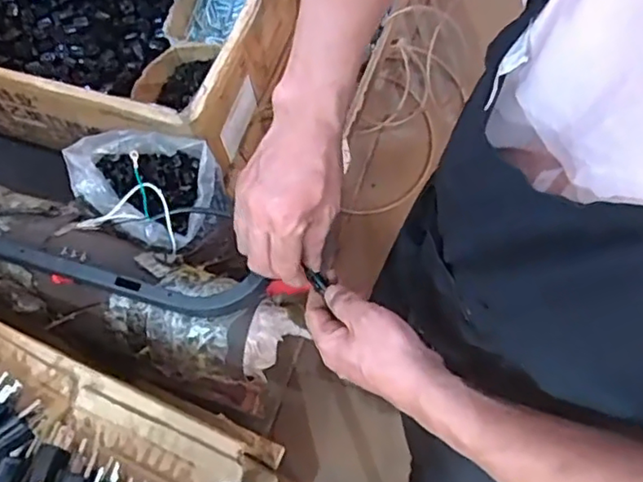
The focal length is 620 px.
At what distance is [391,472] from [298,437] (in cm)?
21.2

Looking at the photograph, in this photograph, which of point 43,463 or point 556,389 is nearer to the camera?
point 556,389

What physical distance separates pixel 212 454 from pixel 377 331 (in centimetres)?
17.1

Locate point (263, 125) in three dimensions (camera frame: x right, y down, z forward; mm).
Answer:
(-83, -165, 888)

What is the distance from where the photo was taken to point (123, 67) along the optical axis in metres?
0.929

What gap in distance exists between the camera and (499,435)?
45.6 centimetres

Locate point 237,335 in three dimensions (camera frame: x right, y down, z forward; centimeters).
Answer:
(-8.2, 9.2, 60.8)

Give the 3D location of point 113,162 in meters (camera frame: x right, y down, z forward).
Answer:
(-0.253, -0.096, 0.753)

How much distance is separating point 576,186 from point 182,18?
77.2 centimetres

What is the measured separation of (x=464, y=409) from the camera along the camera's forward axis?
0.478m

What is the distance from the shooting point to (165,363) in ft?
2.110

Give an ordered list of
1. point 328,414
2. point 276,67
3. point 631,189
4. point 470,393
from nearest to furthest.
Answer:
1. point 631,189
2. point 470,393
3. point 276,67
4. point 328,414

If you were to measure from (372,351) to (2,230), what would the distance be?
422 mm

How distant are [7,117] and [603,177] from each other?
79.5cm

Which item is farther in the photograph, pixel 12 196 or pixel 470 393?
pixel 12 196

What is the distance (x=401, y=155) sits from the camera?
65.01 inches

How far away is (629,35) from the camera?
28.8cm

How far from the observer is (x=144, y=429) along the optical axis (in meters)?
0.522

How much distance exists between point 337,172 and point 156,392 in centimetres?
40.5

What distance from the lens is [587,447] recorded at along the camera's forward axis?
16.84 inches

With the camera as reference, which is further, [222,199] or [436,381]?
[222,199]

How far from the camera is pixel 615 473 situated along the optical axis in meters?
0.404

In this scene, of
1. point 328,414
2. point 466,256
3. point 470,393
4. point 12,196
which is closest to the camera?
point 466,256
